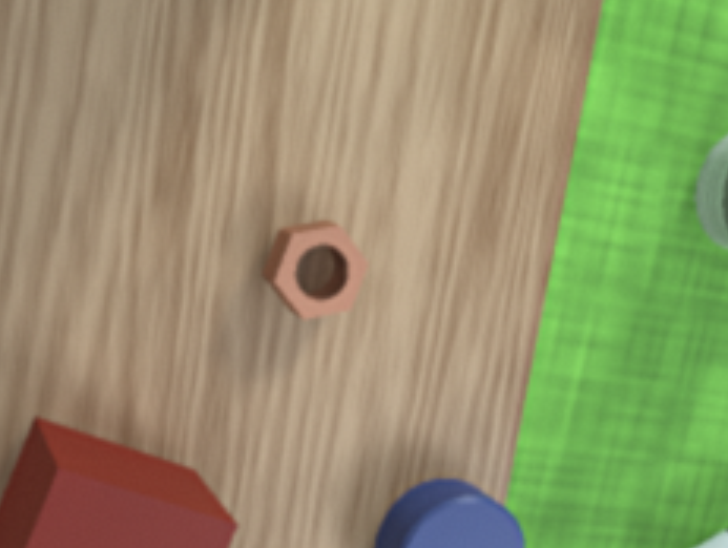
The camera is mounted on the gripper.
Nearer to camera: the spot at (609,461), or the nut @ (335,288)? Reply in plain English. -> The nut @ (335,288) sits closer.
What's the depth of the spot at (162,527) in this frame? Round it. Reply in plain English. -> Around 33 centimeters.
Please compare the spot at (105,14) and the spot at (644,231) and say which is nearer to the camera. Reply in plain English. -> That would be the spot at (105,14).
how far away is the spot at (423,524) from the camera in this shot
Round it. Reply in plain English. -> That's 39 centimeters.
